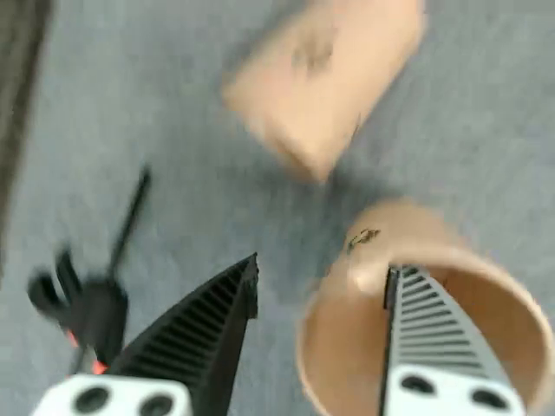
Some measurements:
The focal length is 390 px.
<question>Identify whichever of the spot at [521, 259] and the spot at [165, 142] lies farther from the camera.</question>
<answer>the spot at [165, 142]</answer>
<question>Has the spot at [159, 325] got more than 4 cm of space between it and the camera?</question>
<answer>Yes</answer>
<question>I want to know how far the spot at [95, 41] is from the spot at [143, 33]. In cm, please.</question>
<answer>4.4 cm or so.</answer>
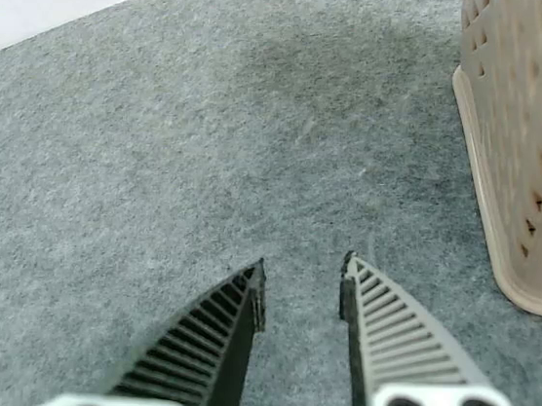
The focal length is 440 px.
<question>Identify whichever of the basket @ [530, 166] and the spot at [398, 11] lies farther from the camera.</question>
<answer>the spot at [398, 11]</answer>
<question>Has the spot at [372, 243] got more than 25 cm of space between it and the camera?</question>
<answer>No</answer>
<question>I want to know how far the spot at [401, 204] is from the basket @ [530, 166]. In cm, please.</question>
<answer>7.8 cm or so.</answer>
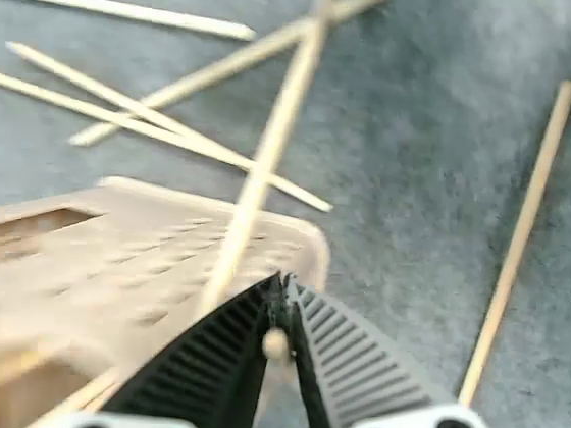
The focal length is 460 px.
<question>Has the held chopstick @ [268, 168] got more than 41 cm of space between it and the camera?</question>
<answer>No</answer>
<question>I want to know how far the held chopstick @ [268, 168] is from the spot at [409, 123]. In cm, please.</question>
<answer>7.1 cm or so.</answer>
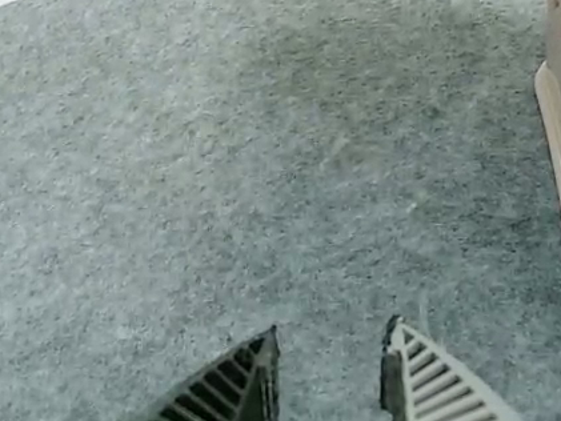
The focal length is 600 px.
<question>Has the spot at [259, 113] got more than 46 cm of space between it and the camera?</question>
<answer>No</answer>
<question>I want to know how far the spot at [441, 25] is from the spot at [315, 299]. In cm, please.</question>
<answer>14.4 cm or so.</answer>
